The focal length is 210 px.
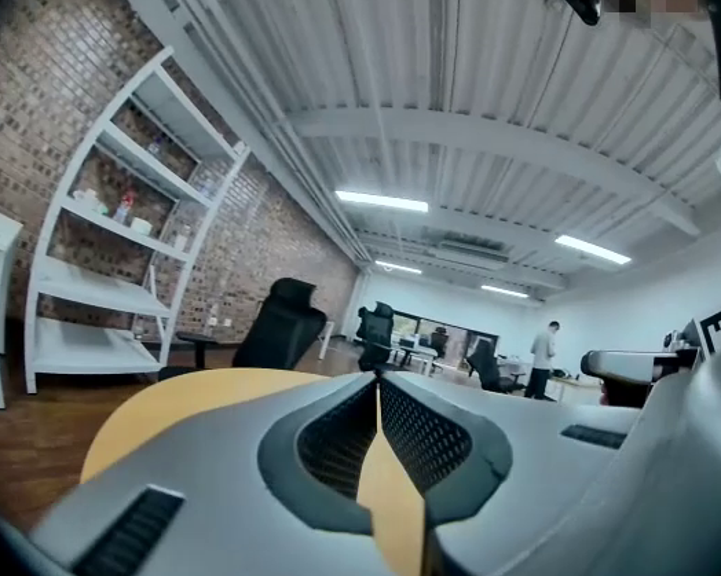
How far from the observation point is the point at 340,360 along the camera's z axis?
3917 mm

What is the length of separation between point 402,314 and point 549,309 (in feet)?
13.064

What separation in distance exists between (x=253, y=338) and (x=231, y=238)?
167.5 centimetres

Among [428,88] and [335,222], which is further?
[335,222]

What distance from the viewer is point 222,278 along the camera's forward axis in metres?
2.296

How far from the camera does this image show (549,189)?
174.3 centimetres

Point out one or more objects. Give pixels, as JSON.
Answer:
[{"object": "tabletop", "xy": [174, 395]}]

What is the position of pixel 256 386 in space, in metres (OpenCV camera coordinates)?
(-0.310, 0.298, 0.577)

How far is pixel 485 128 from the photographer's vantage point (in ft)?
4.347

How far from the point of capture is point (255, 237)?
8.607 feet

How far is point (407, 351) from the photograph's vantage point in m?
2.452

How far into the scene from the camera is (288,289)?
1213 millimetres

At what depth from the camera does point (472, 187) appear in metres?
2.320

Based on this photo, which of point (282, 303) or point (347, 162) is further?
point (347, 162)

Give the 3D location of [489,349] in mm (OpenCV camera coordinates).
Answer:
(1766, 906, 2583)

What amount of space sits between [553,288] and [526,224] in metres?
2.920

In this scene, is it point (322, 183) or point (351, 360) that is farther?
point (351, 360)

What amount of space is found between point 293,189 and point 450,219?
252.3 centimetres
